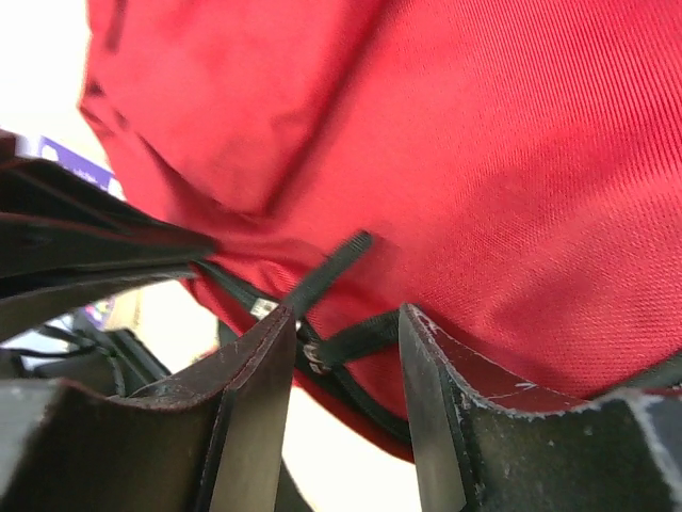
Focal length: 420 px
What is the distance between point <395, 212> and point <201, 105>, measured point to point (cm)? About 11.8 cm
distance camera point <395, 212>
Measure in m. About 0.176 m
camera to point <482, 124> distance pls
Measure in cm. About 15.3 cm
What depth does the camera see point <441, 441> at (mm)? About 80 mm
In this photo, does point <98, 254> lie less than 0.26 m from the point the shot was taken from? Yep
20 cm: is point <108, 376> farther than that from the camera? Yep
